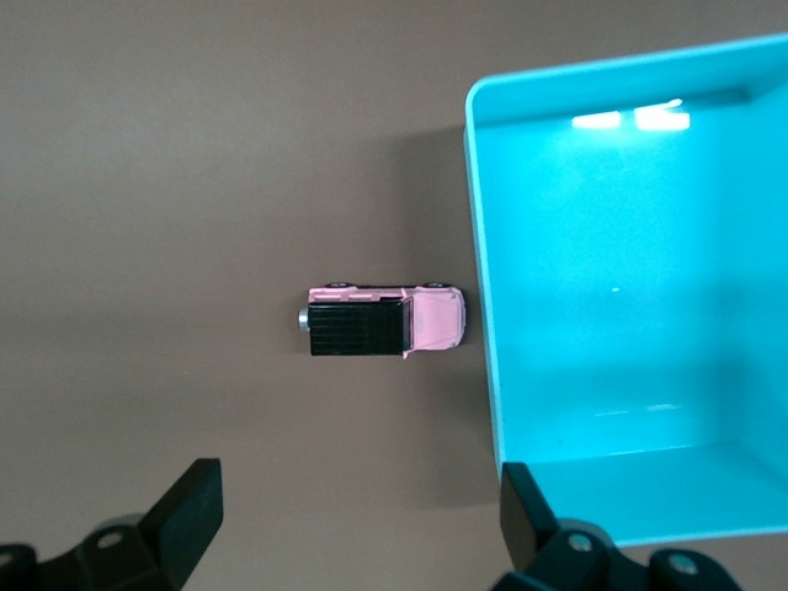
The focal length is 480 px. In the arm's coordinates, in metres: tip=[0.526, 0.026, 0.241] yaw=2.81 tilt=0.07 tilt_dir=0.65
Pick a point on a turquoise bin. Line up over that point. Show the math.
Turquoise bin: at (631, 175)
Going straight down, the gripper lands at: (389, 331)
Gap right in the picture ≈ 0.192 m
Gap up in the picture ≈ 0.115 m
Picture right, in the arm's axes = (cos(yaw), sin(yaw)) = (cos(2.81), sin(2.81)) = (-0.946, 0.326)
Picture up, in the arm's axes = (-sin(yaw), cos(yaw)) = (-0.326, -0.946)
Move = gap right × picture right + gap up × picture up = 0.192 × (-0.946, 0.326) + 0.115 × (-0.326, -0.946) = (-0.219, -0.046) m
Goal = tip + move = (0.526, 0.026) + (-0.219, -0.046) = (0.307, -0.020) m
Distance to move = √((-0.219)² + (-0.046)²) = 0.224 m
Lined up before the move (within 0.02 m)? 0.224 ≥ 0.02, so no
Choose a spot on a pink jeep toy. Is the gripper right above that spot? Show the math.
Pink jeep toy: at (349, 319)
Going straight down, the gripper lands at: (389, 331)
Gap right in the picture ≈ -0.030 m
Gap up in the picture ≈ 0.010 m
Picture right, in the arm's axes = (cos(yaw), sin(yaw)) = (cos(2.81), sin(2.81)) = (-0.946, 0.326)
Picture up, in the arm's axes = (-sin(yaw), cos(yaw)) = (-0.326, -0.946)
Move = gap right × picture right + gap up × picture up = -0.030 × (-0.946, 0.326) + 0.010 × (-0.326, -0.946) = (0.025, -0.019) m
Goal = tip + move = (0.526, 0.026) + (0.025, -0.019) = (0.551, 0.007) m
Distance to move = √(0.025² + (-0.019)²) = 0.031 m
Lined up (within 0.02 m)? 0.031 ≥ 0.02, so no
